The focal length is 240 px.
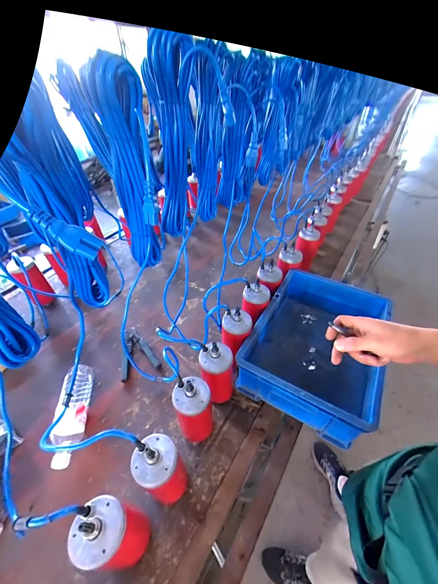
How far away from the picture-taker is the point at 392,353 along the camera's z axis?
404 millimetres

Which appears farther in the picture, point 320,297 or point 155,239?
point 320,297

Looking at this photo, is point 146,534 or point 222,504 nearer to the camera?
point 146,534

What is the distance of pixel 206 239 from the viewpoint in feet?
3.92

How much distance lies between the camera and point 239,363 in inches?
21.63

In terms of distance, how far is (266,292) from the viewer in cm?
68.1

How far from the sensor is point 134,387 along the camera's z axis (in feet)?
2.18

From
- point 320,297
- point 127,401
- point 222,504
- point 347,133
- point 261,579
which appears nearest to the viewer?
point 222,504

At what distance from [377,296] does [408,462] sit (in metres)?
0.43

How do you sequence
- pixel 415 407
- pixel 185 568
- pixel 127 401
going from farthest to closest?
pixel 415 407, pixel 127 401, pixel 185 568

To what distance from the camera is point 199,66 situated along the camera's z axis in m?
0.44

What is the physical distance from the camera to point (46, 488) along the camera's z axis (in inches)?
19.60

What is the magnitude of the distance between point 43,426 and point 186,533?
399mm

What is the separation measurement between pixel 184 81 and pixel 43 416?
77.1 cm

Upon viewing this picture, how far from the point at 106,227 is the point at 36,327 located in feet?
1.90

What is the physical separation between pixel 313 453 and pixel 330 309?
0.78m

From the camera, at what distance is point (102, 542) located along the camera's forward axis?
1.069 feet

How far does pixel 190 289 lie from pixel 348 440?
26.09 inches

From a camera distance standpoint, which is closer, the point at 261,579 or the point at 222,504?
the point at 222,504

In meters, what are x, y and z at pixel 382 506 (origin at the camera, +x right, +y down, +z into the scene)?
(0.240, 0.316, 0.356)

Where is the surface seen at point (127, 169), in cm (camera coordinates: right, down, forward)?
(-15.2, -20.4, 40.4)

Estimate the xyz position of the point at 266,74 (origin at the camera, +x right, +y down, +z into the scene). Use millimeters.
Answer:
(98, -446, 497)

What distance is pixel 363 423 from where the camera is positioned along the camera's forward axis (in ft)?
1.48
